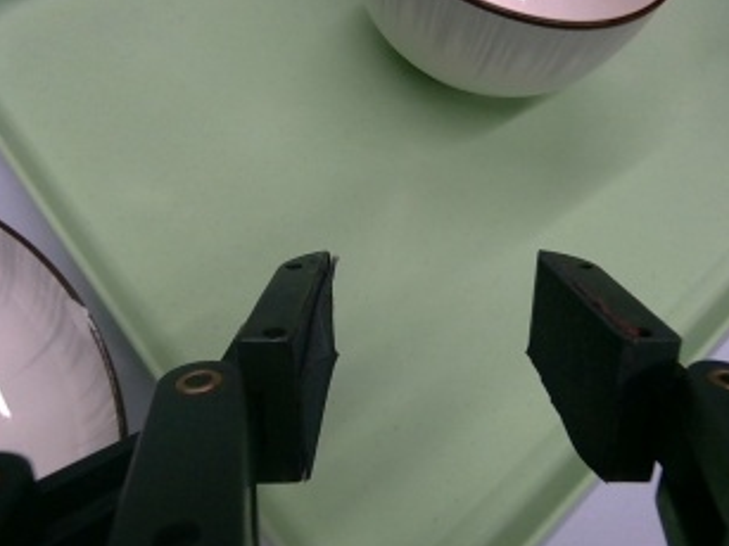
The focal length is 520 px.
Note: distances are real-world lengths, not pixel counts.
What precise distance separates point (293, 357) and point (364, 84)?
159 millimetres

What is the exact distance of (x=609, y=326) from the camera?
7.6cm

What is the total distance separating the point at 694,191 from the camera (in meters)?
0.21

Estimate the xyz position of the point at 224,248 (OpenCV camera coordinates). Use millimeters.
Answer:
(-47, -8, 175)

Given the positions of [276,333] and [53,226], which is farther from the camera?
[53,226]

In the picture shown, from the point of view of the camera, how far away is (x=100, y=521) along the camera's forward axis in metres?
0.06

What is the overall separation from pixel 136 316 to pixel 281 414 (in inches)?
4.11

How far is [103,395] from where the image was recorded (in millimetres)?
135

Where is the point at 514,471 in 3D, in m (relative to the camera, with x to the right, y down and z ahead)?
(0.047, 0.062, 0.160)

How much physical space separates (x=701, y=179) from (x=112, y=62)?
0.24 m

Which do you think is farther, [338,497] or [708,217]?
[708,217]

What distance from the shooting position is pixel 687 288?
19.0cm

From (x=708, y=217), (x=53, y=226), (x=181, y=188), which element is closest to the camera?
(x=53, y=226)

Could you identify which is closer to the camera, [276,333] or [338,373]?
[276,333]

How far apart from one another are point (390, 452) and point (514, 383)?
4.7 centimetres

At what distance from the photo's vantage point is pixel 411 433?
16.1cm

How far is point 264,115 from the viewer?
19.6cm

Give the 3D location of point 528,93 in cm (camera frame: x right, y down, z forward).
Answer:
(5.7, -6.3, 17.7)

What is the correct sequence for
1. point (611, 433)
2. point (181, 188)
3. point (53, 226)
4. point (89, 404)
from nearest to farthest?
point (611, 433) → point (89, 404) → point (53, 226) → point (181, 188)

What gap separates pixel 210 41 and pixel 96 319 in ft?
0.38

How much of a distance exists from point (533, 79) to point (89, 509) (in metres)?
0.16

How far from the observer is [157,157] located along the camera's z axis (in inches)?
7.23

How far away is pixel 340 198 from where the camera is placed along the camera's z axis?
7.39 inches
